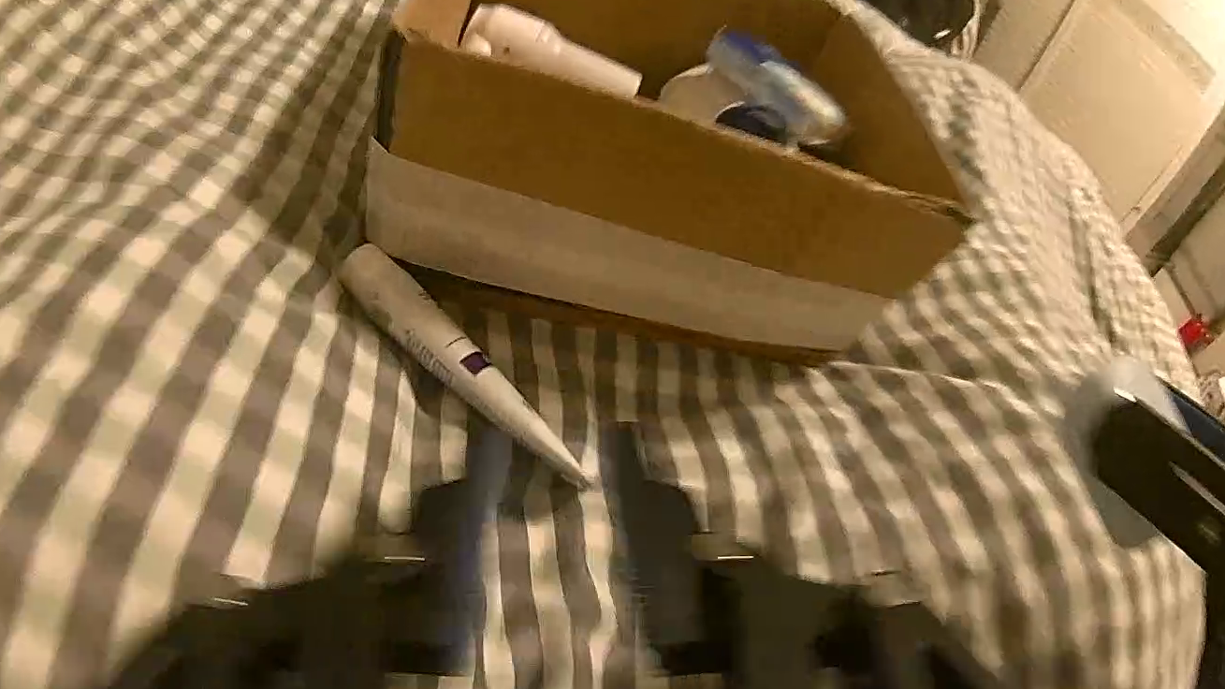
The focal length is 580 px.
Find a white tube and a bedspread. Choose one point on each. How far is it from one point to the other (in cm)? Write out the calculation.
White tube: at (392, 297), depth ~ 19.0 cm
Bedspread: at (106, 386), depth ~ 9.6 cm
Gap across the image ~ 4.7 cm
Depth gap = 19.0 - 9.6 = 9.4 cm
Total distance = sqrt(gap across the image**2 + depth gap**2) = sqrt(4.7**2 + 9.4**2) = 10.5 cm
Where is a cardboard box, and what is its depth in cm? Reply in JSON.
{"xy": [590, 204], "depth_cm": 17.3}
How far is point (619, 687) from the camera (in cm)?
13.2
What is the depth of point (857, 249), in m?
0.181
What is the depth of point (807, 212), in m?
0.170
